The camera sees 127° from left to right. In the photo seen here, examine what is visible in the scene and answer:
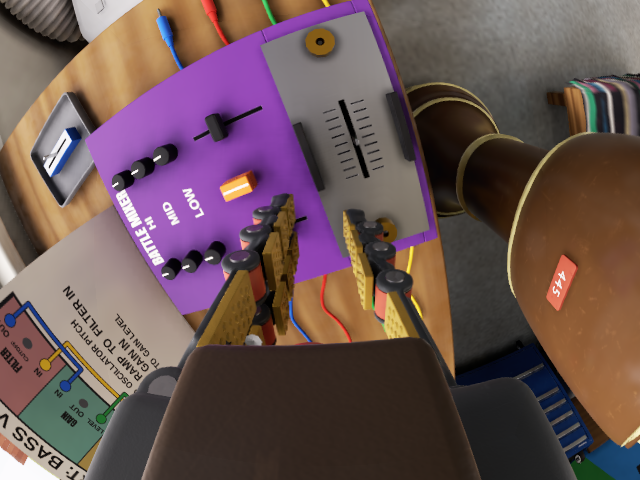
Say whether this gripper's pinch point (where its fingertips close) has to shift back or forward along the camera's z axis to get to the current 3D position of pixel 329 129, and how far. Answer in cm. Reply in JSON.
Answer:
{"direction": "forward", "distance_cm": 2.2}

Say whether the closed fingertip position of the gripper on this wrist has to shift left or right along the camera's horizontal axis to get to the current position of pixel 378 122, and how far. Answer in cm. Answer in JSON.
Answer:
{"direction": "right", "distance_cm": 4.1}

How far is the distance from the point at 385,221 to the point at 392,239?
0.61 inches

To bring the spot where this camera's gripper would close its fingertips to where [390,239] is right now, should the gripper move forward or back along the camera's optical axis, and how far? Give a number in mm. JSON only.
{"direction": "forward", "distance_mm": 46}

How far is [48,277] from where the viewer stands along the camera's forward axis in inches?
8.33

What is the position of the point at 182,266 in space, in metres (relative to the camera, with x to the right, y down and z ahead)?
(-0.117, 0.023, 0.226)

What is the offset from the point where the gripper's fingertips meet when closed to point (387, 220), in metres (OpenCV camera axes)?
(0.051, -0.013, 0.043)

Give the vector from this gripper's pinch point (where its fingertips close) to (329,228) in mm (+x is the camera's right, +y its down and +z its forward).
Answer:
(7, -8, 59)

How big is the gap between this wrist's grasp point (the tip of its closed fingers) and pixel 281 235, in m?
0.040

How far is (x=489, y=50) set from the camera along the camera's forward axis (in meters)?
0.897

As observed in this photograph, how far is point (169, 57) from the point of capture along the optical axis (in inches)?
8.66

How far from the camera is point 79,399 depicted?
0.709ft

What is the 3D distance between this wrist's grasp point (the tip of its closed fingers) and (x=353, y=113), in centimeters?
9.1

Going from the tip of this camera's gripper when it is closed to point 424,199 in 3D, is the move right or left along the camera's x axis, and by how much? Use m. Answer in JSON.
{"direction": "right", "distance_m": 0.083}

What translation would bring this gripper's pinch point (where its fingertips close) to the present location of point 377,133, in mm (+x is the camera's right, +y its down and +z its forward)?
(41, -74, 24)

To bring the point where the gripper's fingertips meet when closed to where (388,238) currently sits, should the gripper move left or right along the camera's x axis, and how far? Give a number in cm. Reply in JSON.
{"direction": "right", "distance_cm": 5.2}

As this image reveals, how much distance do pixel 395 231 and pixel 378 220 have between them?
15mm

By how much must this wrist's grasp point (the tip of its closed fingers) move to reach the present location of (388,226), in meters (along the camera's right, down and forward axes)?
(0.051, -0.009, 0.041)

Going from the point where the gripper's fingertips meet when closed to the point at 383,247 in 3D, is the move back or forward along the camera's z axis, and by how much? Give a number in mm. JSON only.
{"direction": "back", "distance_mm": 38}
